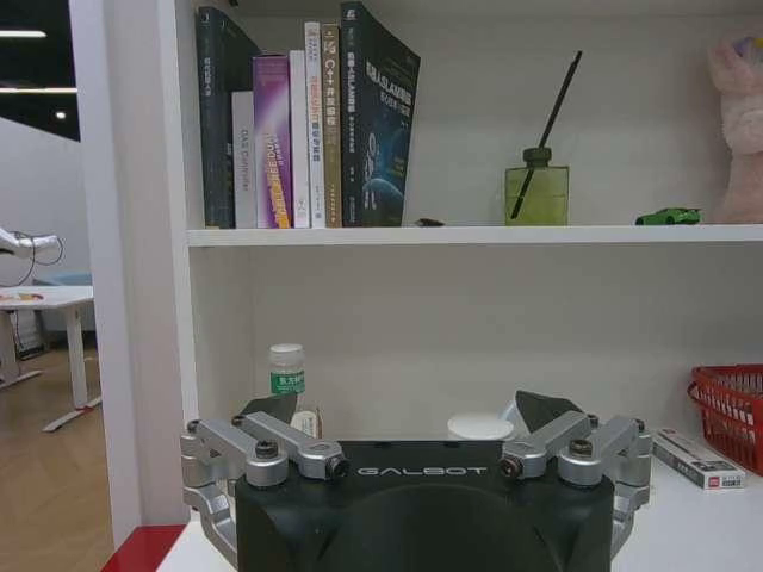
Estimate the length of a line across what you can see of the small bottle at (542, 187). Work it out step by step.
Physical size ~ 8.7 cm
Edge pixels: (506, 187), (568, 187)
Size in the image = 568 - 506 = 62 px
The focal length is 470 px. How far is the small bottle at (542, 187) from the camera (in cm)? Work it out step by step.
Distance from the camera = focal length * physical size / size in the image = 470 * 8.7 / 62 = 66.0 cm
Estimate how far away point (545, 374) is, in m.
0.79
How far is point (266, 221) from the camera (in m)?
0.57
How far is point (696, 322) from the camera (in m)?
0.78
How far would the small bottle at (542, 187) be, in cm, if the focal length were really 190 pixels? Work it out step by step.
Distance from the camera = focal length * physical size / size in the image = 190 * 8.7 / 62 = 26.7 cm
